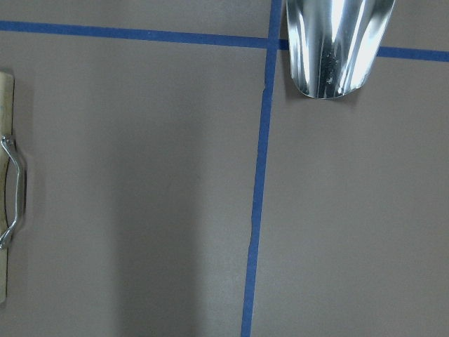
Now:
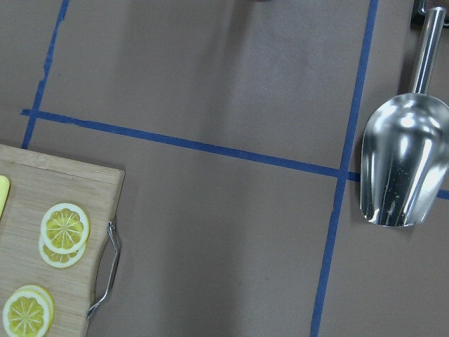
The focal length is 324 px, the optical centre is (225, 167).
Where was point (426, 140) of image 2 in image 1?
out of view
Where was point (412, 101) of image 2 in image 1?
out of view
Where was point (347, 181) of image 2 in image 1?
[278, 51]
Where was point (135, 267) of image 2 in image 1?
[47, 185]
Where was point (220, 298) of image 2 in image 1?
[149, 205]
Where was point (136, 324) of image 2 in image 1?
[60, 247]
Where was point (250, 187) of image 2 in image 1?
[165, 74]
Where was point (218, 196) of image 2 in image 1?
[129, 90]
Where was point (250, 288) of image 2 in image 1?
[181, 189]
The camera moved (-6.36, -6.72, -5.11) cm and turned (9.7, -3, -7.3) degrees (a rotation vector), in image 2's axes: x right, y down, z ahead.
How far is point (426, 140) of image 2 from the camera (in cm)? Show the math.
Same point in image 1: out of view, so can't triangulate
Depth by eye ≈ 34.5 cm
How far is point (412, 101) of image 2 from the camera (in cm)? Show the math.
Same point in image 1: out of view, so can't triangulate
Depth by eye ≈ 34.3 cm
